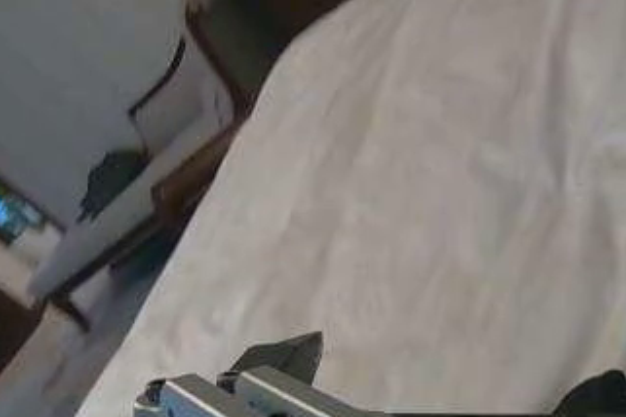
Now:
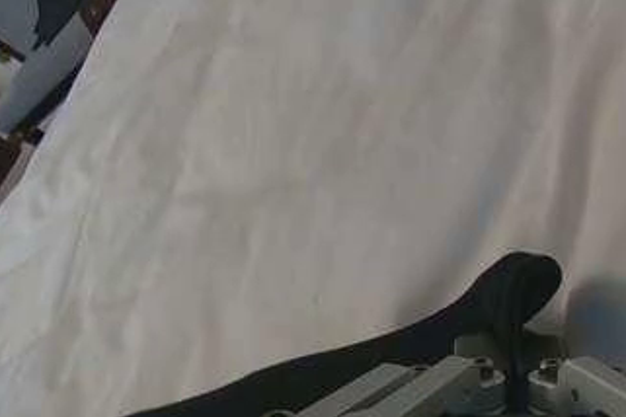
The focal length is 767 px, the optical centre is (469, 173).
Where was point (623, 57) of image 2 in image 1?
out of view
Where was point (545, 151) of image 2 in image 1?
[619, 323]
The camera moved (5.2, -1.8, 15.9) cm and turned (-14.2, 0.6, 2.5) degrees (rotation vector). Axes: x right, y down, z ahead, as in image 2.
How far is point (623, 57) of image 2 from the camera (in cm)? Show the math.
Match in image 1: out of view, so can't triangulate
Depth ≈ 25.2 cm
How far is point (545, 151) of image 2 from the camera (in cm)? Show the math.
Match in image 1: (619, 323)
Lens distortion: small
With the camera's turn undone = (619, 323) rotated by (14.2, -0.6, -2.5) degrees = (610, 125)
Shift in x = 610 - 545 = 65 px
Pixels from centre = 610 - 469 = 141 px
Depth = (focal length · move right - pixels from centre · move ahead) / shift = (767 · 5.2 - 141 · 15.9) / 65 = (3988.4 - 2241.9) / 65 = 1746.5 / 65 = 26.9 cm
